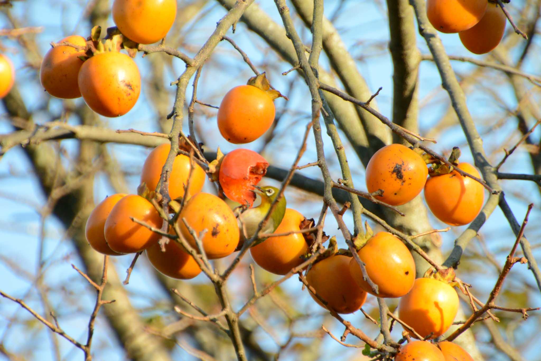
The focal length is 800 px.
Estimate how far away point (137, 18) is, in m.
0.823
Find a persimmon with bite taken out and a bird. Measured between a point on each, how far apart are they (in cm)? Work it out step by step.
Persimmon with bite taken out: at (242, 175), depth: about 79.0 cm
Bird: at (260, 214), depth: about 78.0 cm
Gap in the image plane: about 4.2 cm
Depth gap = 79.0 - 78.0 = 1.0 cm
Straight-line distance = sqrt(gap in the image plane^2 + depth gap^2) = sqrt(4.2^2 + 1.0^2) = 4.3 cm
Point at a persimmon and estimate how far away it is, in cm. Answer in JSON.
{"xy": [385, 265], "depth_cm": 74.9}
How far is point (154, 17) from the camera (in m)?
0.836
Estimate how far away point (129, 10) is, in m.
0.824
